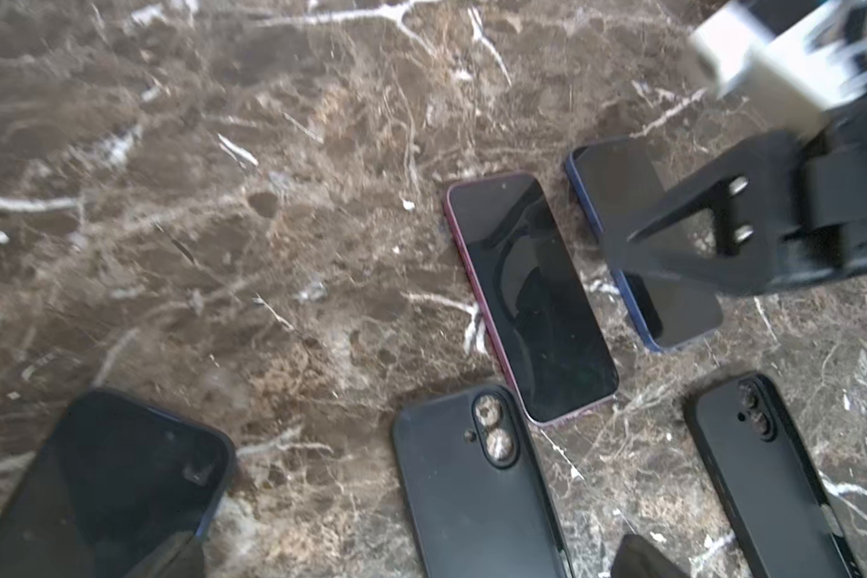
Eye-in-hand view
Prompt: If a robot misplaced the black phone @ (808, 575) onto the dark glassy phone @ (676, 313)'s location, which direction in the image fixes it, right or left?
Response: right

Prompt: Sweeping across the picture rightward, which of the black phone @ (808, 575) or the dark glassy phone @ (676, 313) gets touched last?
Response: the black phone

Prompt: In pixel coordinates with the origin at the top-left and y increasing downward, which has the larger y value: the dark glassy phone @ (676, 313) or the black phone @ (808, 575)?
Response: the black phone

